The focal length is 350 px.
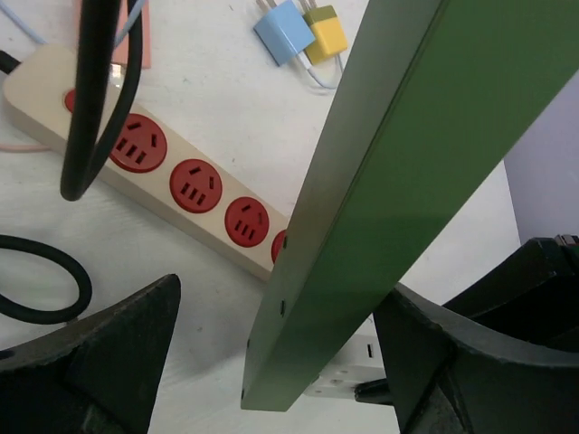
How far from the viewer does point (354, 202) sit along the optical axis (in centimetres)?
8.1

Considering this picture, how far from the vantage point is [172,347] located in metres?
0.241

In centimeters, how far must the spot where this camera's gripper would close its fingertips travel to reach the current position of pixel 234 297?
13.7

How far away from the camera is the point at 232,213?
9.67 inches

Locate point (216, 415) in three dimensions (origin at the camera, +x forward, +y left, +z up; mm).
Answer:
(254, 57, -142)

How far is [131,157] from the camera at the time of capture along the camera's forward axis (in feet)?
0.678

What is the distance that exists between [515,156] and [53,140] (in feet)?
2.410

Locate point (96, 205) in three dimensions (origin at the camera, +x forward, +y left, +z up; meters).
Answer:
(0.222, 0.126, 0.009)

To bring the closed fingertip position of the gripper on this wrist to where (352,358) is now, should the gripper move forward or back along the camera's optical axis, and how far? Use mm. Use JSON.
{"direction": "forward", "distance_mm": 25}

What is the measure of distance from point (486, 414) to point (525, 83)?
0.060 meters

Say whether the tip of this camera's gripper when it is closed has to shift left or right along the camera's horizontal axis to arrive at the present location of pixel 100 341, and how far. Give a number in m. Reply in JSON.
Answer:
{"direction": "left", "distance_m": 0.039}

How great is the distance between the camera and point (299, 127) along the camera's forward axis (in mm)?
337

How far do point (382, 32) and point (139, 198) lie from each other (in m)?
0.191

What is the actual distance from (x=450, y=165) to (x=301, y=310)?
6.7 centimetres

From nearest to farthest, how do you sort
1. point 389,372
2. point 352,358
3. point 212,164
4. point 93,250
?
point 389,372
point 352,358
point 93,250
point 212,164

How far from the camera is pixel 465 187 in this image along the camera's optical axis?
7.8cm

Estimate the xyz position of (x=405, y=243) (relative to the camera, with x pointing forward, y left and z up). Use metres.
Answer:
(0.092, -0.029, -0.006)

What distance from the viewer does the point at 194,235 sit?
251 millimetres

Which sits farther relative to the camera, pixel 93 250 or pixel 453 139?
pixel 93 250

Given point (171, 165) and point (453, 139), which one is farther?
point (171, 165)

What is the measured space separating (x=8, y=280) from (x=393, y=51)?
8.84 inches

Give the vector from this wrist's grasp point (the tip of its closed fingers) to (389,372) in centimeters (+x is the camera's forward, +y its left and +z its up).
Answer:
(-2.6, -4.1, -2.9)

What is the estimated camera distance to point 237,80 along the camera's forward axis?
0.982 feet

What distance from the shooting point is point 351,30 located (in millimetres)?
405

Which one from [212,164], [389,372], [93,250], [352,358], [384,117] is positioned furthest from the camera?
[212,164]

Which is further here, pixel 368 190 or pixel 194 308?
pixel 194 308

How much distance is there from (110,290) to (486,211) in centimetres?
55.1
